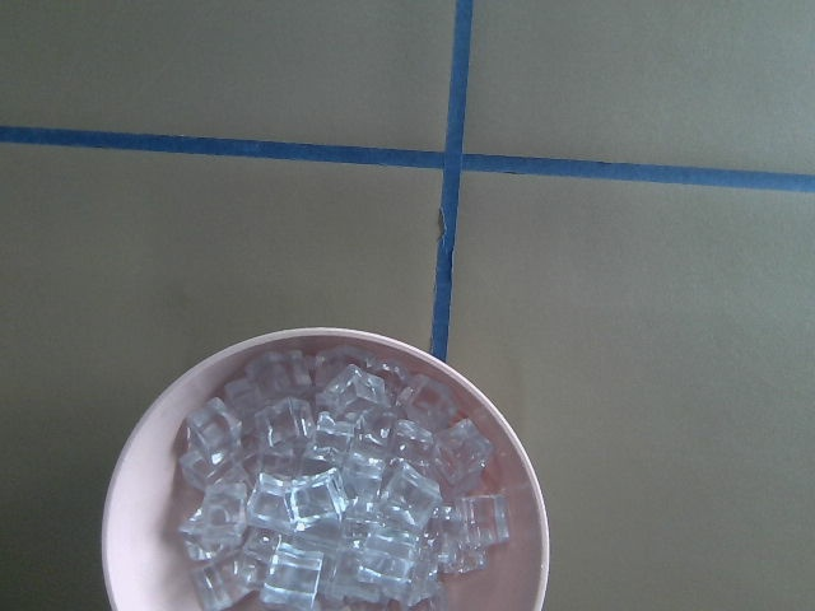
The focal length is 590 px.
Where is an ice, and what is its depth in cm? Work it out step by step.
Pixel: (289, 584)
Edge pixels: (269, 572), (316, 583)
Span in the image = sqrt((316 - 269)**2 + (583 - 572)**2) = 48 px
True span ~ 2.6 cm
Distance = focal length * true span / span in the image = 590 * 2.6 / 48 = 32.0 cm
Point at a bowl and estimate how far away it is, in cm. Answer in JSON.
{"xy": [148, 502], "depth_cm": 29.1}
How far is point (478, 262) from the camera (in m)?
0.353
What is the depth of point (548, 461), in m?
0.355
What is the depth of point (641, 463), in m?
0.354
